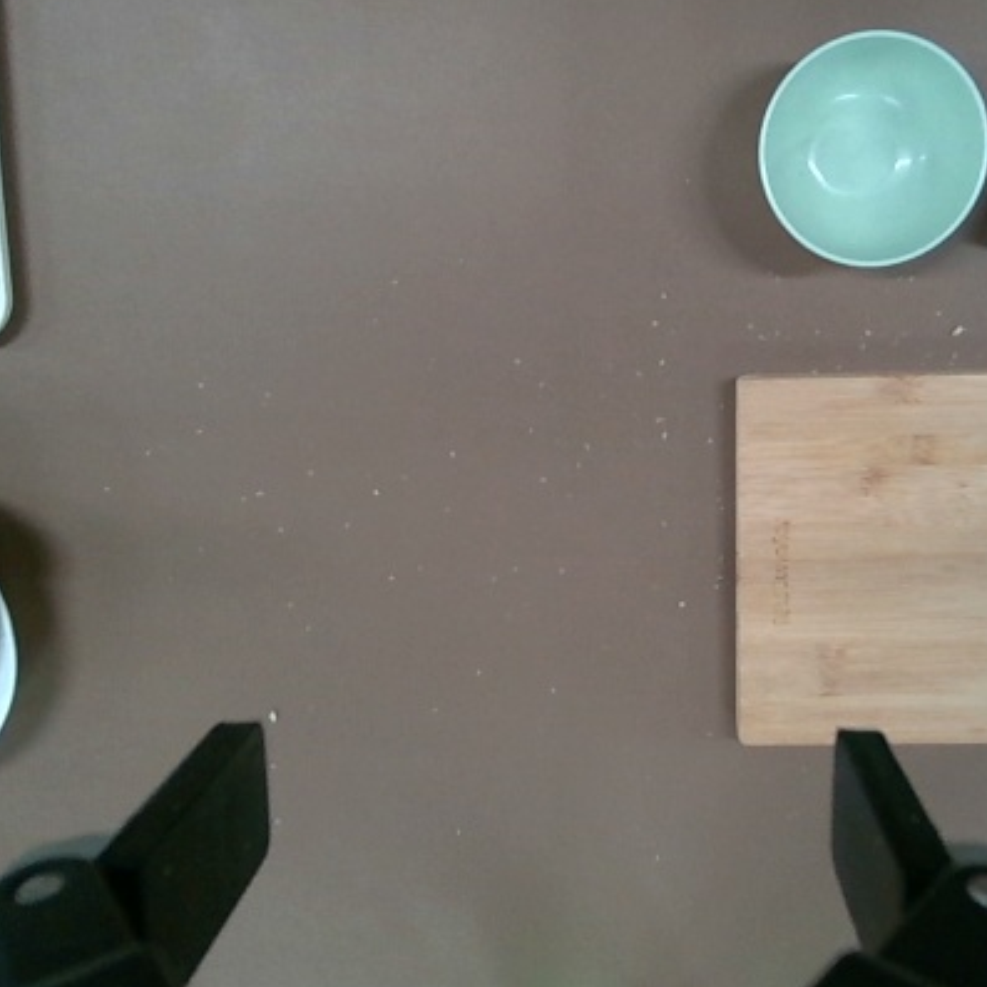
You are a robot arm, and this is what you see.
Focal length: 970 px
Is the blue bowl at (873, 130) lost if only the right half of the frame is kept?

no

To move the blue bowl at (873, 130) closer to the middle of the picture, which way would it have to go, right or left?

left

